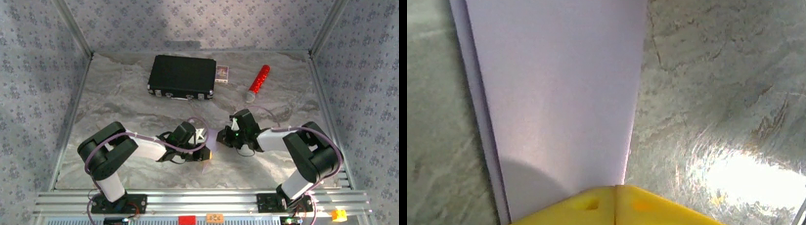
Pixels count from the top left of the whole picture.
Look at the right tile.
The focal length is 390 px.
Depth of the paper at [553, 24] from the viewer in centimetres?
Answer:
7.8 centimetres
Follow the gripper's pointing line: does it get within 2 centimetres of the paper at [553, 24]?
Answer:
no
